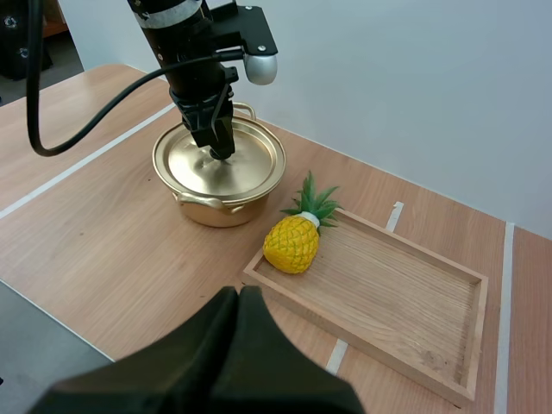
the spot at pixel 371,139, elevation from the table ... 4.8 centimeters
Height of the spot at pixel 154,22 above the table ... 25.0 centimeters
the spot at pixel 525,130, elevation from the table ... 14.4 centimeters
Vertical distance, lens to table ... 35.7 centimeters
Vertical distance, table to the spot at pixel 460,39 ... 22.2 centimeters
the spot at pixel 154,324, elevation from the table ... 0.0 centimeters
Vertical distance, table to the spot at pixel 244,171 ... 7.3 centimeters
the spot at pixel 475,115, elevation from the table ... 14.1 centimeters
